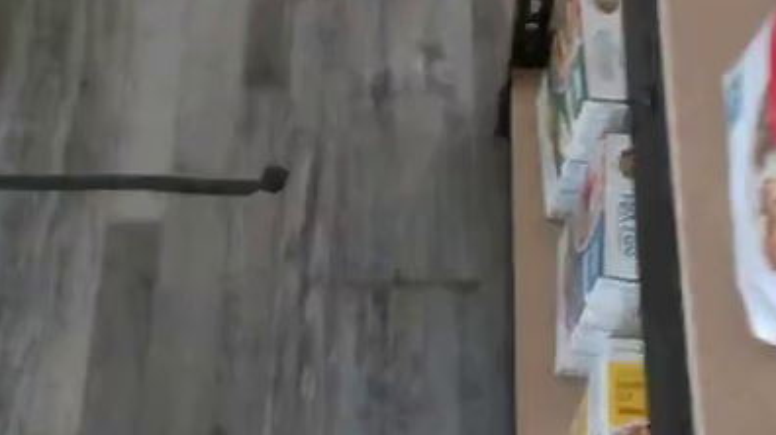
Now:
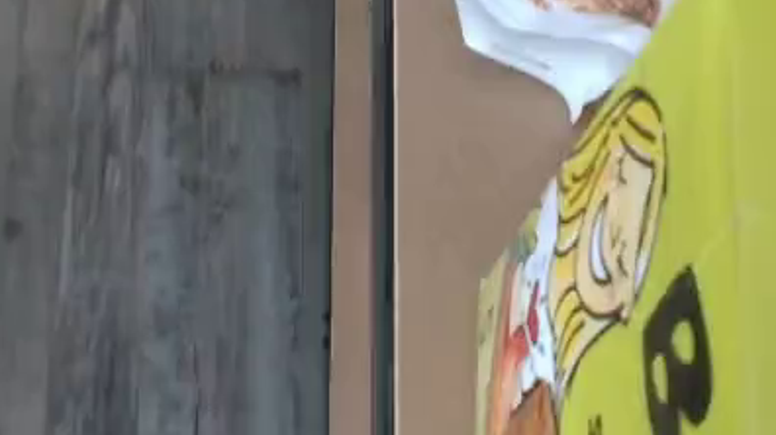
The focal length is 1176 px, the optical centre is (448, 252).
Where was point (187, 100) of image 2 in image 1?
[375, 311]
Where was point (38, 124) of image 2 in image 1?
[241, 336]
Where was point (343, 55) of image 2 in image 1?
[523, 268]
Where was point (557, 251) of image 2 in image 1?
out of view
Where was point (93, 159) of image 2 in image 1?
[290, 368]
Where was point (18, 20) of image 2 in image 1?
[224, 241]
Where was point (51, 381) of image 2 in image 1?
out of view
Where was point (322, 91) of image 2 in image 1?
[499, 299]
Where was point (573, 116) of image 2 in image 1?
out of view
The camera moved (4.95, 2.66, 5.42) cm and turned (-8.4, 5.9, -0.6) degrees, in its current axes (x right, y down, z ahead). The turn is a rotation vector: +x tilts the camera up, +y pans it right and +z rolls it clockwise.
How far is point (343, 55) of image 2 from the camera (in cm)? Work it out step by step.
Same point in image 1: (523, 268)
Lens distortion: small
Corrected for the turn = (523, 268) rotated by (8.4, -5.9, 0.6) degrees = (402, 95)
Parallax in x = 402 - 343 = 59 px
Pixels from centre = 402 - 448 = -46 px
Depth = (focal length · move right - pixels from centre · move ahead) / parallax = (1176 · 4.95 - (-46) · 5.42) / 59 = (5821.2 - (-249.32)) / 59 = 6070.52 / 59 = 102.9 cm
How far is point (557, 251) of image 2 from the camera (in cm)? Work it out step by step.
Same point in image 1: out of view, so can't triangulate
Depth ≈ 20.4 cm
